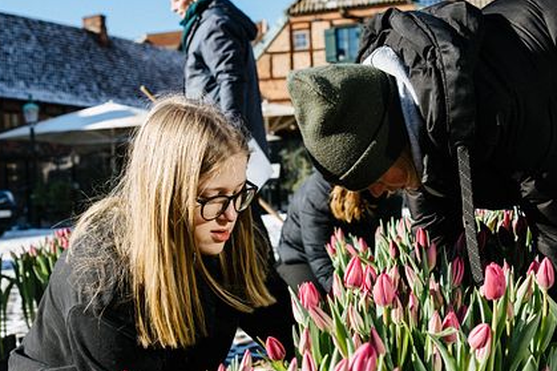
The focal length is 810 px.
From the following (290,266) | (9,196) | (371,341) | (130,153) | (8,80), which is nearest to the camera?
(371,341)

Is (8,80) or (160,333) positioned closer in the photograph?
(160,333)

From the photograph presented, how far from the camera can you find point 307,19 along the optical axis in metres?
22.6

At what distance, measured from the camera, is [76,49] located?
102 ft

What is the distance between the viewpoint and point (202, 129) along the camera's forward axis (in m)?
1.93

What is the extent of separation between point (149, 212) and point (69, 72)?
96.0 ft

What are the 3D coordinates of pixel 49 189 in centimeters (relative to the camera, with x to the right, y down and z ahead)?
(-501, 8, 1788)

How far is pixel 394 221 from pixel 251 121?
4.17ft

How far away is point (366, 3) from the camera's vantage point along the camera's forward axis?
2198cm

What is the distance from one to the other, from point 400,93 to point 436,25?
0.17 m

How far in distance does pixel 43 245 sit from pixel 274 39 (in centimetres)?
1883

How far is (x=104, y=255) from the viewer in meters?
1.95

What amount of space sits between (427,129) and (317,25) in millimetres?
21237

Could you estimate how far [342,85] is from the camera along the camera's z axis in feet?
5.81

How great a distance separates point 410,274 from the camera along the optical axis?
1.88 meters

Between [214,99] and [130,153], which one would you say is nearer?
[130,153]

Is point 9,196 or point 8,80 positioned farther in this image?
point 8,80

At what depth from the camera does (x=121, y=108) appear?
1534 centimetres

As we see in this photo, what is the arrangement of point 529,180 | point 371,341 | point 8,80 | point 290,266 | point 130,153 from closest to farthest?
point 371,341
point 529,180
point 130,153
point 290,266
point 8,80

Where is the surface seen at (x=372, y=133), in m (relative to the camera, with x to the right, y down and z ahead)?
(0.21, -0.12, 1.81)

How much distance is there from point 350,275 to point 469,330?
1.14ft

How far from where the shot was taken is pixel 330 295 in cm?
191

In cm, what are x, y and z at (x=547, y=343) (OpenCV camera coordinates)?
(51, 30, 155)
